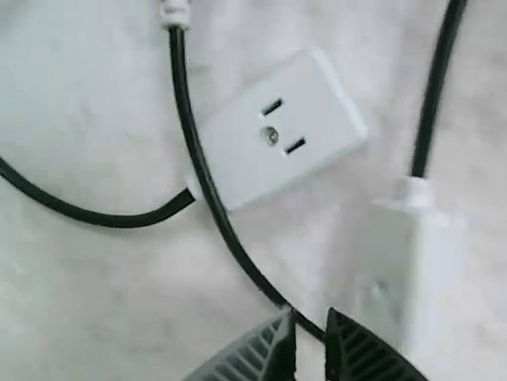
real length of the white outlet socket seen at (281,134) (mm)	41
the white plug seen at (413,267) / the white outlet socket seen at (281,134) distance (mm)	53
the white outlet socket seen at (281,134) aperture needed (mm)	25
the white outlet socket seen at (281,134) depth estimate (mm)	114
